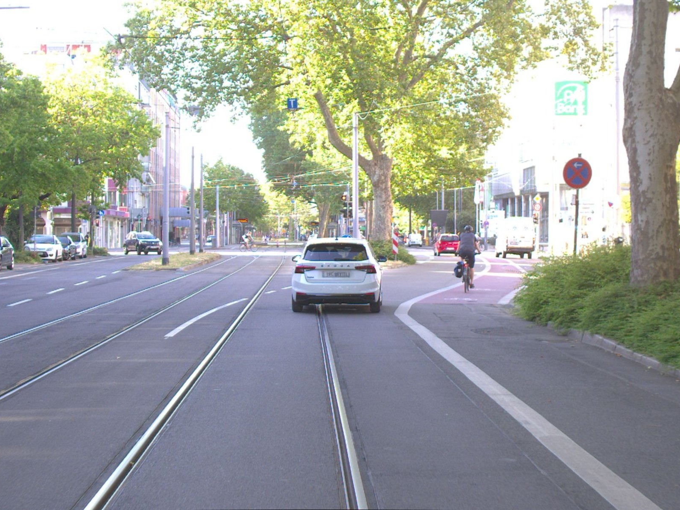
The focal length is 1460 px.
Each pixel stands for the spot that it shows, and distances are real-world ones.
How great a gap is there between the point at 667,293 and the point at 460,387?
7.05 meters

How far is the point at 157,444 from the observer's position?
1043cm

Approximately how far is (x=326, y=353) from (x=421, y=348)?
1.53 m

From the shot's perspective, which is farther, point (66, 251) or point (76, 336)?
point (66, 251)

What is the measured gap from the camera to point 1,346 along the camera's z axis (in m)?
19.0

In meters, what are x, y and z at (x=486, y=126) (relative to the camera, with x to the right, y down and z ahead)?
(6.43, -5.62, 64.14)

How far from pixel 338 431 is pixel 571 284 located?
13.8 m

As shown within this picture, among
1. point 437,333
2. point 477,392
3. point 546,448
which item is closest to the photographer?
point 546,448

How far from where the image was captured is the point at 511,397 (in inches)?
537

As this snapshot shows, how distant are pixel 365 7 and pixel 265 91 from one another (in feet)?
32.7

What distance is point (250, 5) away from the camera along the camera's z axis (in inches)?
2540

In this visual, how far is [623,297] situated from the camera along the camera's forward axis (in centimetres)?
2079

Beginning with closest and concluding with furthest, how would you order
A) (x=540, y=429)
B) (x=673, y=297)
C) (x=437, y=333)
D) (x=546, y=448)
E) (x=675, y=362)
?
(x=546, y=448) < (x=540, y=429) < (x=675, y=362) < (x=673, y=297) < (x=437, y=333)

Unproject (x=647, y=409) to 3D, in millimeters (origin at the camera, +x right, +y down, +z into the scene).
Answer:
(2689, 1346, 12817)

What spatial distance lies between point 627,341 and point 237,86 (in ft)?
170

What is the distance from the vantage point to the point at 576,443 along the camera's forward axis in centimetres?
1060

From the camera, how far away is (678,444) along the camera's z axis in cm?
1062

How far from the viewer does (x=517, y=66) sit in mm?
66181

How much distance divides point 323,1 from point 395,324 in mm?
42008

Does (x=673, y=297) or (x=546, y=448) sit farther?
(x=673, y=297)

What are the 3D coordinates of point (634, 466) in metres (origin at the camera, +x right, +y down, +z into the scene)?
(1.95, 1.39, 9.68)

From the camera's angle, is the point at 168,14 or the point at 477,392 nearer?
the point at 477,392

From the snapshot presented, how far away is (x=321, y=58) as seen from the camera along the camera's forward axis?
62.3 meters
